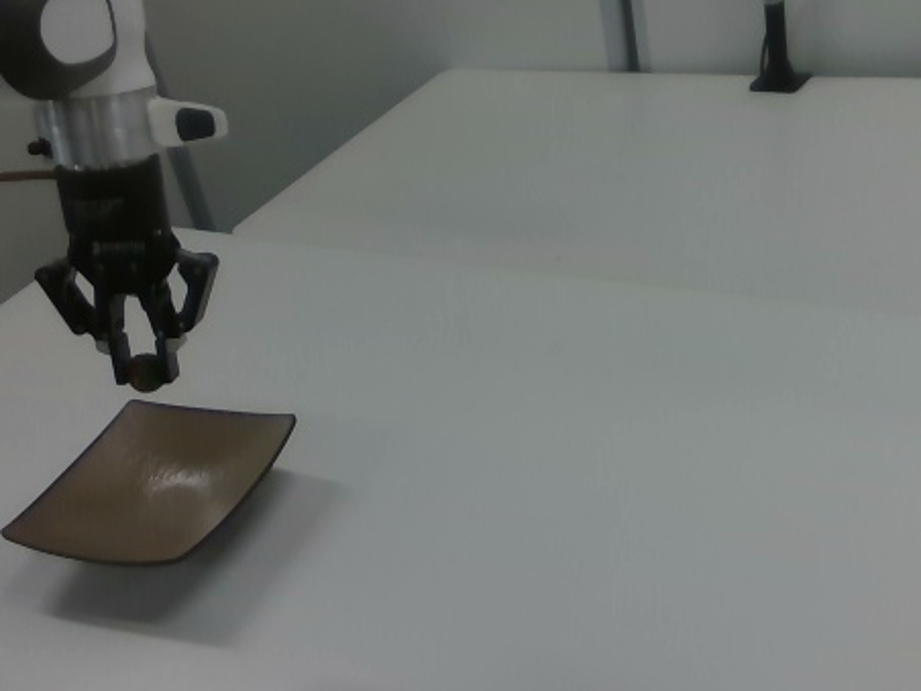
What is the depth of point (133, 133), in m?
0.884
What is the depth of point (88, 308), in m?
0.973
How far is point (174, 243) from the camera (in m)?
0.945
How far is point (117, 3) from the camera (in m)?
0.855
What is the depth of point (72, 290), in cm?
95.8
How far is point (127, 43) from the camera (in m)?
0.871
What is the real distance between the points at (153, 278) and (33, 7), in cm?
23.8
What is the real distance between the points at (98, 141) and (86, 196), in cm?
4.5
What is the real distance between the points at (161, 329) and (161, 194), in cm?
10.4
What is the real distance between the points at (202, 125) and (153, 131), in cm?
4.3
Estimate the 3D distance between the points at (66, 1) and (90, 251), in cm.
21.5
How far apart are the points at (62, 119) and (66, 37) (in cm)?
9.3
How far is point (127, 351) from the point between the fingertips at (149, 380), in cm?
2.9
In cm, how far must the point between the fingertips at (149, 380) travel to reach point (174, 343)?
4.4
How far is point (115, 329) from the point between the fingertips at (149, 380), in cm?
5.0
